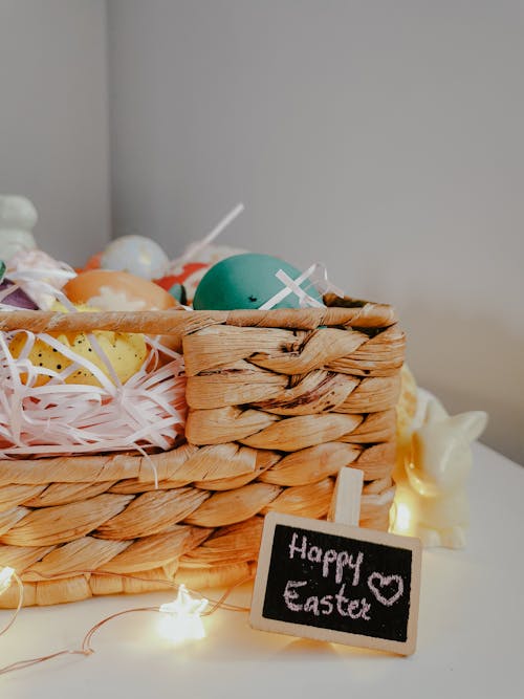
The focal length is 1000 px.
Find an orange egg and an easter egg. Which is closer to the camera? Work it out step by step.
Orange egg: pixel (117, 291), depth ≈ 47.9 cm
Easter egg: pixel (82, 347), depth ≈ 42.1 cm
Compare the depths: 42.1 < 47.9
Closer to the camera: easter egg
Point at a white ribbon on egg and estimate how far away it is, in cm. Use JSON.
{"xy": [299, 291], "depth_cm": 45.3}
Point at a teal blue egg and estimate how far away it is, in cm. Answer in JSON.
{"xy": [247, 284], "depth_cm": 46.4}
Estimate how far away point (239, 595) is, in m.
0.44
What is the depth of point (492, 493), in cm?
54.1
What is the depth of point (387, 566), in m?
0.40
